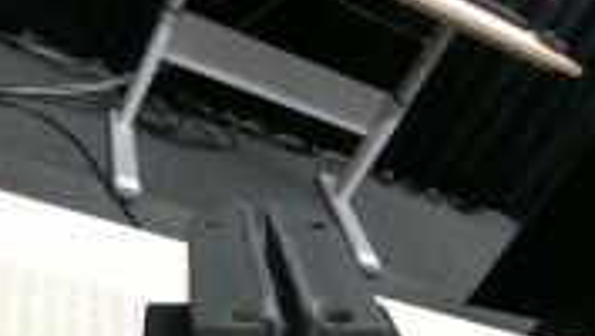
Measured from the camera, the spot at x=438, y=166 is 107.1 inches away.
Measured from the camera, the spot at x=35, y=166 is 65.2 inches away.
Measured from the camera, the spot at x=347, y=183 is 88.4 inches away.
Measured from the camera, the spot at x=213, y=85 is 93.8 inches away.
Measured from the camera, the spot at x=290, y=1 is 85.2 inches away.
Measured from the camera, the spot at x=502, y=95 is 102.9 inches away.
